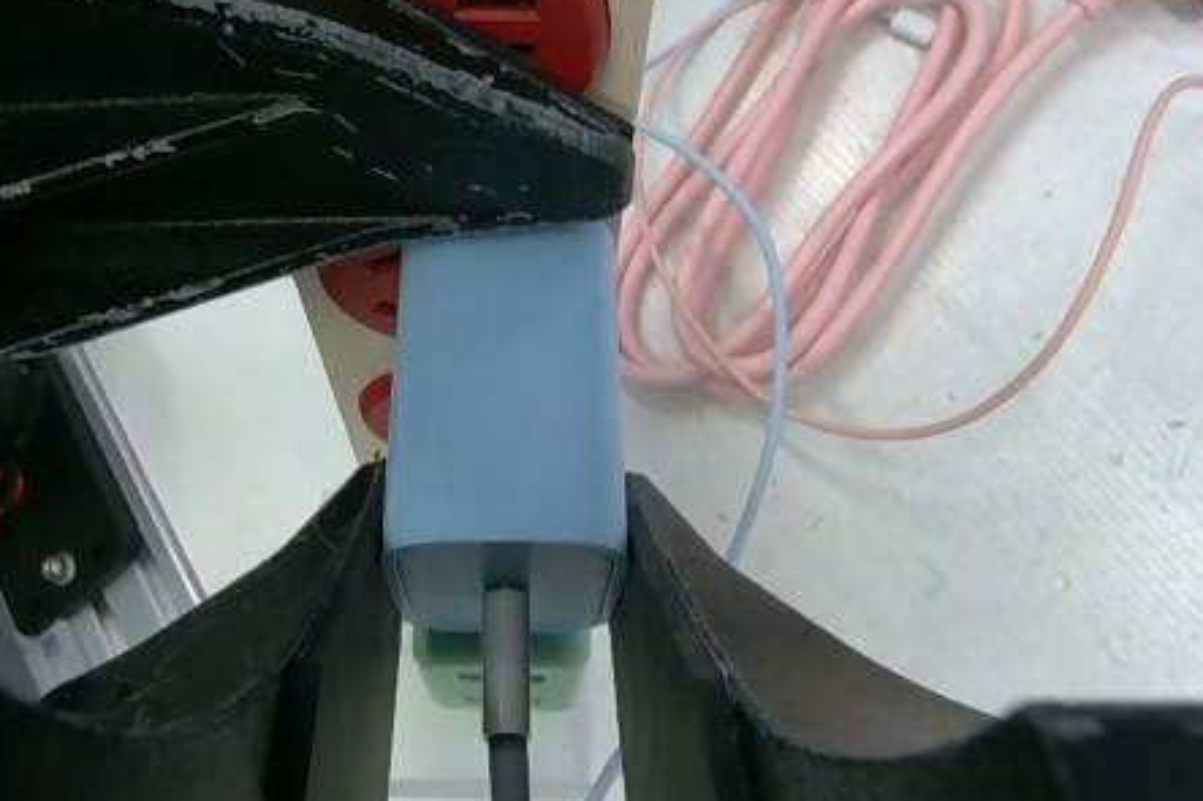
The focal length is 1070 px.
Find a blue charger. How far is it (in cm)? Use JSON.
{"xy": [506, 427], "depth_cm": 11.8}
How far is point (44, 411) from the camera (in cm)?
46.2
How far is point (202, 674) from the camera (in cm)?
8.1
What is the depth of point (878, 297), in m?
0.342
